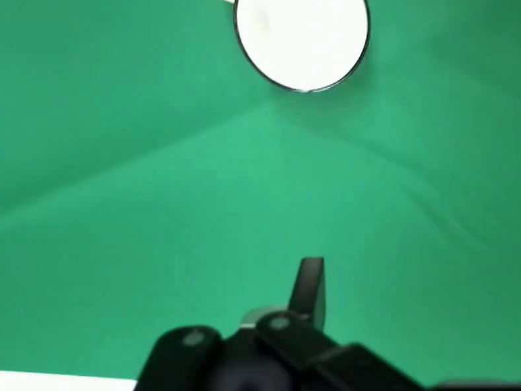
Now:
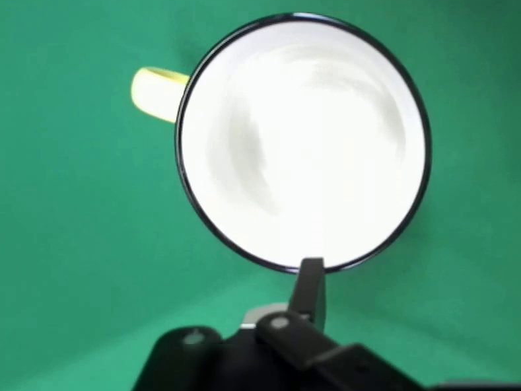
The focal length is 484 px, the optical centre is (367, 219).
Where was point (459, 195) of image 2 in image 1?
[395, 59]
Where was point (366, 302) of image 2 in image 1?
[333, 127]
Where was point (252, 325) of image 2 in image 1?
on the gripper
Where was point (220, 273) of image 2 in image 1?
[241, 102]
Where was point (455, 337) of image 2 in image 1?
[388, 153]
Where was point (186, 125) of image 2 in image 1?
out of view
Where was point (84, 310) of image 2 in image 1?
[151, 123]
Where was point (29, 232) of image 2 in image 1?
[116, 67]
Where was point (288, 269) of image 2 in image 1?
[291, 86]
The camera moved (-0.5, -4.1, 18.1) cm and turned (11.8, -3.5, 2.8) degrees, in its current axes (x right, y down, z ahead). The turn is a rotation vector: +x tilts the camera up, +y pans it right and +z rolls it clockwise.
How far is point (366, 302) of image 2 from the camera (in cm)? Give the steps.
In image 1: (333, 127)
Lens distortion: small
With the camera's turn undone = (333, 127) rotated by (-11.8, 3.5, -2.8) degrees = (361, 229)
Shift in y = 229 - 302 = -73 px
Pixels from centre = 229 - 219 = 10 px
Depth = (focal length * move down - pixels from centre * move ahead) / shift = (484 * (-4.1) - 10 * 18.1) / (-73) = (-1984.4 - 181) / (-73) = -2165.4 / (-73) = 29.7 cm
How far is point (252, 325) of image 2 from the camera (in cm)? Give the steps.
In image 1: it moves with the camera, so can't triangulate
Depth ≈ 11.9 cm
